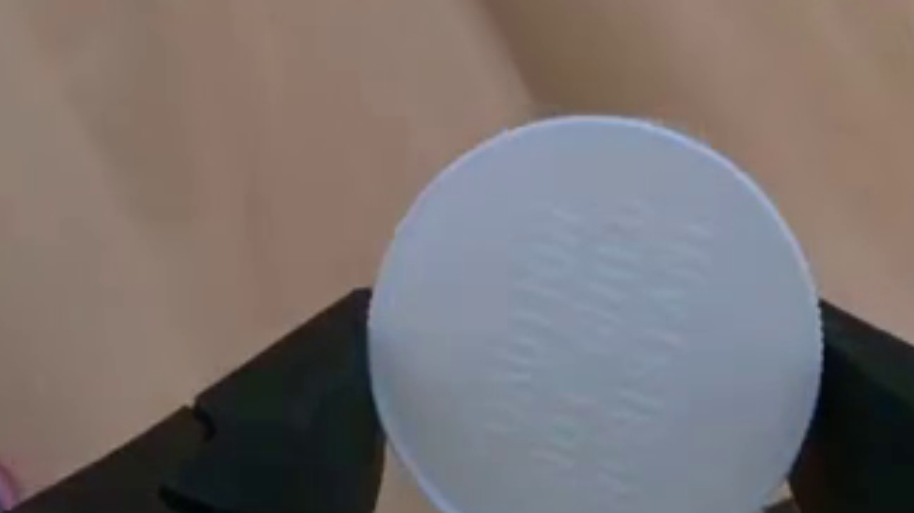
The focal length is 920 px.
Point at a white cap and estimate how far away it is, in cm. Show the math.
Pixel: (599, 311)
Edges: (370, 346), (819, 346)
Apparent size = 819 − 370 = 449 px
True size ≈ 4.4 cm
Distance from the camera = focal length × true size ÷ apparent size = 920 × 4.4 ÷ 449 = 9.0 cm
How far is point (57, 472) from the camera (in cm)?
19.0
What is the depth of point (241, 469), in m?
0.064
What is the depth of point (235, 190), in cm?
17.1
